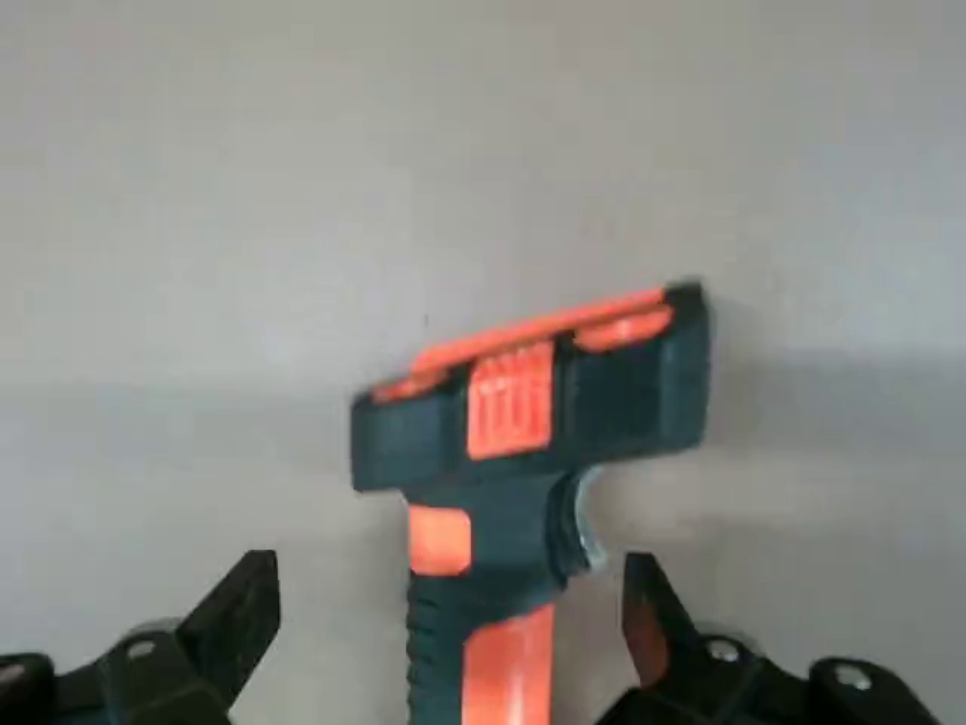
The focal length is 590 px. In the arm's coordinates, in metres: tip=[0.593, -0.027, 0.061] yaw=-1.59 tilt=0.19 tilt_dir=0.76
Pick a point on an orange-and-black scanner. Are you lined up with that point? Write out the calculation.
Orange-and-black scanner: pixel (494, 431)
Where the gripper would land: (466, 542)
Error right in the picture ≈ 0.009 m
Error up in the picture ≈ 0.034 m
Picture right, in the arm's axes = (cos(yaw), sin(yaw)) = (cos(-1.59), sin(-1.59)) = (-0.019, -1.000)
Picture up, in the arm's axes = (-sin(yaw), cos(yaw)) = (1.000, -0.019)
Move = error right × picture right + error up × picture up = 0.009 × (-0.019, -1.000) + 0.034 × (1.000, -0.019) = (0.034, -0.010) m
Target = tip + move = (0.593, -0.027) + (0.034, -0.010) = (0.627, -0.037) m
Distance to move = √(0.034² + (-0.010)²) = 0.035 m
Lined up (within 0.02 m)? 0.035 ≥ 0.02, so no
